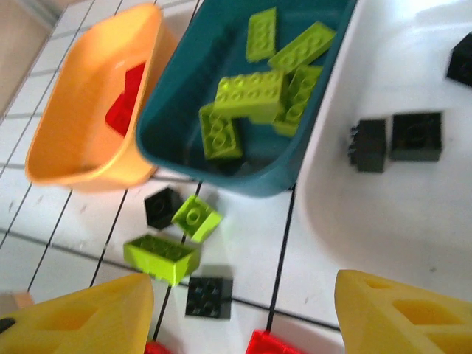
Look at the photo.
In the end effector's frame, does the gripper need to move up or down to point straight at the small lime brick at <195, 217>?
down
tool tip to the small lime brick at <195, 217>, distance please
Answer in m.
0.181 m
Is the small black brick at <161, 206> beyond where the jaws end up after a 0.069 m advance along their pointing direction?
yes
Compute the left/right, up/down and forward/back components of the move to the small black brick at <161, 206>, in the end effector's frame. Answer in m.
left 0.074 m / down 0.076 m / forward 0.172 m
